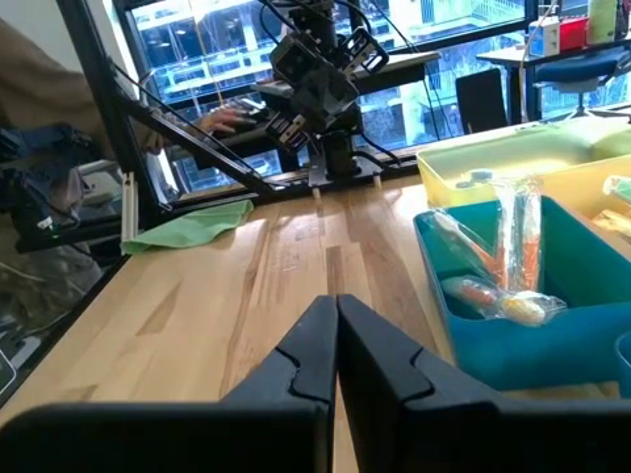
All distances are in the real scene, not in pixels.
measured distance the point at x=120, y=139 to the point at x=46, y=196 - 25 cm
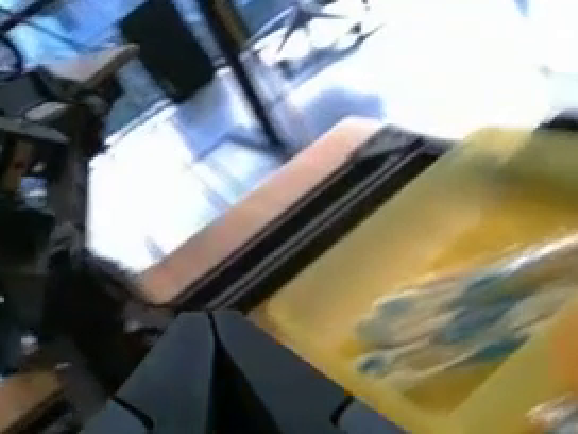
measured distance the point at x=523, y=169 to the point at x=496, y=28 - 257 cm
